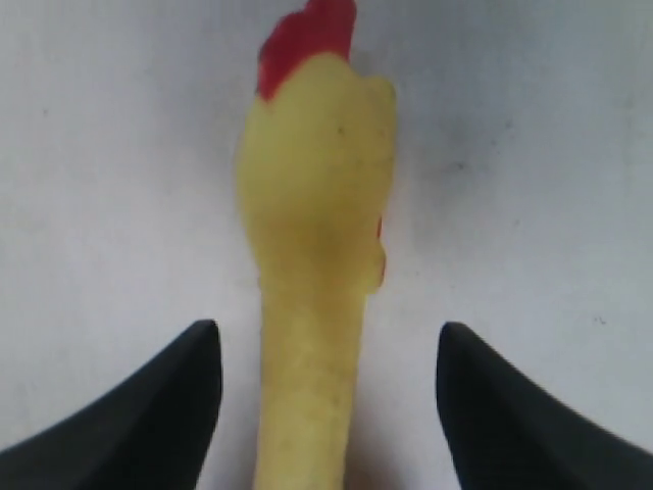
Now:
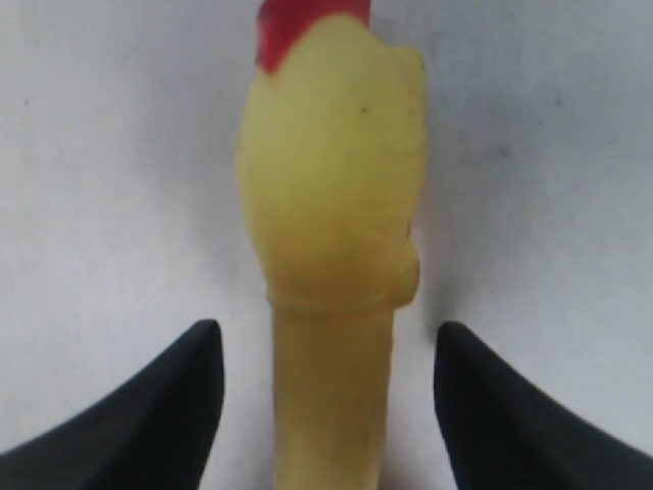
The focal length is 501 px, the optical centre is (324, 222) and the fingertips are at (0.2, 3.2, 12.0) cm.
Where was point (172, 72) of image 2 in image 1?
[179, 88]
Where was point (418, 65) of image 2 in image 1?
[389, 94]
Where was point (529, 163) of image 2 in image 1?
[482, 177]
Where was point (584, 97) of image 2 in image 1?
[530, 122]
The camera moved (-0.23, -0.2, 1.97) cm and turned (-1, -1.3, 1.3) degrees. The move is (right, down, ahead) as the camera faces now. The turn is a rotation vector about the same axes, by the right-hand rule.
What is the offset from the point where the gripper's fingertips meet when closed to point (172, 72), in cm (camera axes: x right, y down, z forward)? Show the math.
In image 1: (179, 88)
Lens distortion: small, but the parallax is too slight for a reliable depth
Estimated depth ≈ 14.8 cm
Right of the camera = (x - centre x) * depth / focal length = (172 - 324) * 14.8 / 501 = -4.5 cm
Down from the camera = (y - centre y) * depth / focal length = (72 - 222) * 14.8 / 501 = -4.4 cm
Offset = (right, down, depth) - fingertips = (-4.5, -4.4, 14.8) - (0.2, 3.2, 12.0) = (-4.7, -7.6, 2.8) cm
If I closed now, would that point be between the fingertips? no
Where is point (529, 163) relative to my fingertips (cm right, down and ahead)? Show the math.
In image 1: (482, 177)
Lens distortion: small
Corrected for the turn = (482, 177) rotated by (1, 1.3, -1.3) degrees = (494, 164)
Disparity in x = 494 - 529 = -35 px
Pixels from centre = 494 - 324 = 170 px
Depth = (focal length * move right - pixels from centre * move ahead) / disparity = (501 * (-0.23) - 170 * 1.97) / (-35) = (-115.23 - 334.9) / (-35) = -450.13 / (-35) = 12.9 cm
Right of the camera = (x - centre x) * depth / focal length = (529 - 324) * 12.9 / 501 = 5.3 cm
Down from the camera = (y - centre y) * depth / focal length = (163 - 222) * 12.9 / 501 = -1.5 cm
Offset = (right, down, depth) - fingertips = (5.3, -1.5, 12.9) - (0.2, 3.2, 12.0) = (5.1, -4.7, 0.9) cm
If I closed now, would that point be between the fingertips? no
